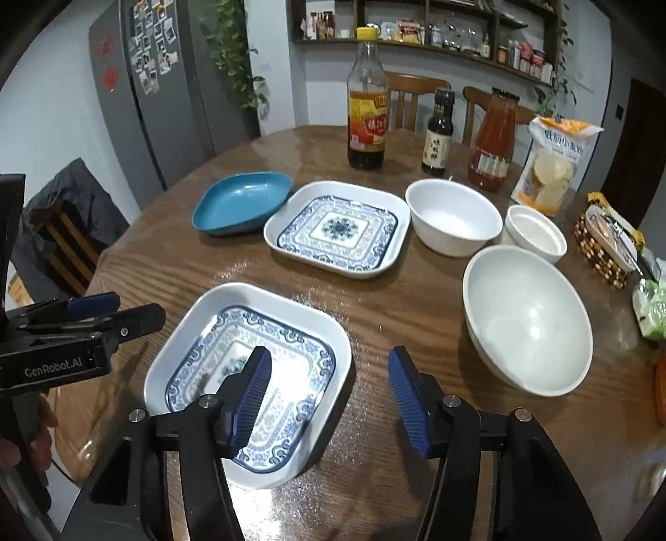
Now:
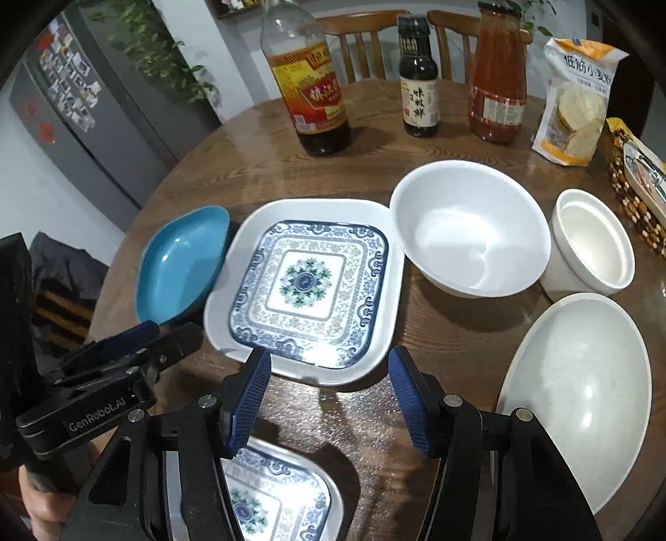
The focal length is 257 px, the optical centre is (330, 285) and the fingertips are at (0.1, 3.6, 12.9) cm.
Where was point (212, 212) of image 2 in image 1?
[277, 176]
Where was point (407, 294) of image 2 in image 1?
[406, 248]
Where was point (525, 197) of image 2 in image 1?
[491, 207]
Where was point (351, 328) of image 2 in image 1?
[368, 256]
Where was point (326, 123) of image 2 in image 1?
[371, 146]
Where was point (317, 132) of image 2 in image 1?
[363, 151]
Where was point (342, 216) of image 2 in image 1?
[371, 200]
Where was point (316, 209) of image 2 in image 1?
[354, 192]
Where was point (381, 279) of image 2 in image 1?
[391, 237]
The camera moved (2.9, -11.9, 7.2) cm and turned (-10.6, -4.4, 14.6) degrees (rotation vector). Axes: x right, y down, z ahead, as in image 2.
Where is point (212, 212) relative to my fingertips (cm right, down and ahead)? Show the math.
Match in image 1: (277, 176)
Lens distortion: significant, but it mostly cancels in the depth
Without the rotation = (277, 176) rotated by (10.6, 4.4, -14.6) degrees = (259, 134)
Disparity in y = 134 - 212 = -78 px
Pixels from centre = 134 - 285 = -151 px
Depth = (focal length * move down - pixels from centre * move ahead) / disparity = (257 * (-11.9) - (-151) * 7.2) / (-78) = (-3058.3 - (-1087.2)) / (-78) = -1971.1 / (-78) = 25.3 cm
Right of the camera ≈ -12.9 cm
Down from the camera ≈ -8.0 cm
Offset = (right, down, depth) - fingertips = (-12.9, -8.0, 25.3) - (0.1, 3.6, 12.9) = (-13.0, -11.6, 12.4) cm
Between the fingers? no
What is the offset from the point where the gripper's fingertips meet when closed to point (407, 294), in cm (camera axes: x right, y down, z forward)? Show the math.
Match in image 1: (406, 248)
Lens distortion: small
Without the rotation = (406, 248) rotated by (10.6, 4.4, -14.6) degrees = (413, 174)
Disparity in y = 174 - 294 = -120 px
Pixels from centre = 174 - 285 = -111 px
Depth = (focal length * move down - pixels from centre * move ahead) / disparity = (257 * (-11.9) - (-111) * 7.2) / (-120) = (-3058.3 - (-799.2)) / (-120) = -2259.1 / (-120) = 18.8 cm
Right of the camera ≈ 5.8 cm
Down from the camera ≈ 0.7 cm
Offset = (right, down, depth) - fingertips = (5.8, 0.7, 18.8) - (0.1, 3.6, 12.9) = (5.7, -2.9, 5.9) cm
Between the fingers? no
